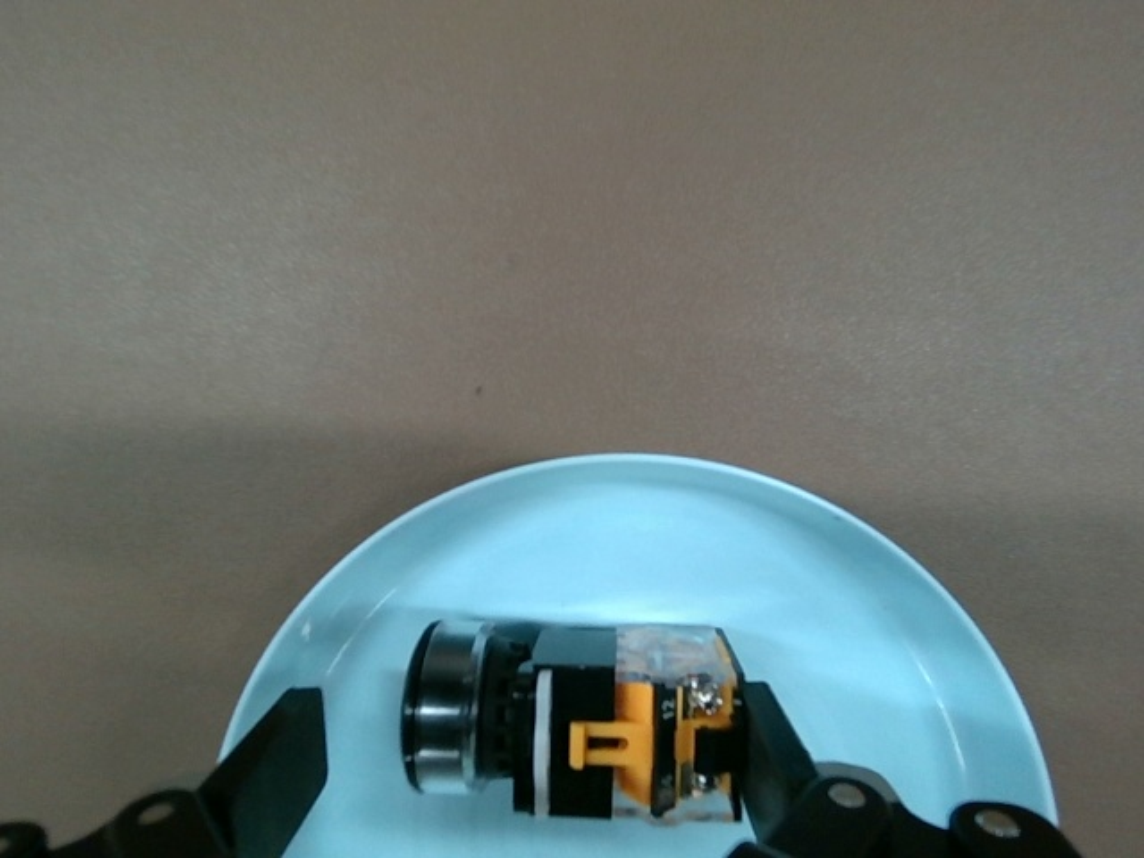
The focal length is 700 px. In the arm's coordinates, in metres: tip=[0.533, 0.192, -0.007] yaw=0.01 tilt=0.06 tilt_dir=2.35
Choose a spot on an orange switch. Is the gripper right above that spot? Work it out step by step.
Orange switch: pixel (583, 717)
Spot straight below the gripper: (534, 698)
Gap right in the picture ≈ 0.013 m
Gap up in the picture ≈ 0.010 m, ignoring height (the point only appears below the landing spot because of the viewpoint)
Picture right, in the arm's axes = (cos(yaw), sin(yaw)) = (cos(0.01), sin(0.01)) = (1.000, 0.010)
Picture up, in the arm's axes = (-sin(yaw), cos(yaw)) = (-0.010, 1.000)
Move = gap right × picture right + gap up × picture up = 0.013 × (1.000, 0.010) + 0.010 × (-0.010, 1.000) = (0.013, 0.010) m
Goal = tip + move = (0.533, 0.192) + (0.013, 0.010) = (0.546, 0.202) m
Length of the move = √(0.013² + 0.010²) = 0.016 m
Lined up (within 0.02 m)? 0.016 < 0.02, so yes
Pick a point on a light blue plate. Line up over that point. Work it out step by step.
Light blue plate: pixel (858, 572)
Spot straight below the gripper: (534, 698)
Gap right in the picture ≈ 0.073 m
Gap up in the picture ≈ 0.030 m
Picture right, in the arm's axes = (cos(yaw), sin(yaw)) = (cos(0.01), sin(0.01)) = (1.000, 0.010)
Picture up, in the arm's axes = (-sin(yaw), cos(yaw)) = (-0.010, 1.000)
Move = gap right × picture right + gap up × picture up = 0.073 × (1.000, 0.010) + 0.030 × (-0.010, 1.000) = (0.073, 0.031) m
Goal = tip + move = (0.533, 0.192) + (0.073, 0.031) = (0.606, 0.223) m
Length of the move = √(0.073² + 0.031²) = 0.079 m
Lined up before moving (within 0.02 m)? 0.079 ≥ 0.02, so no
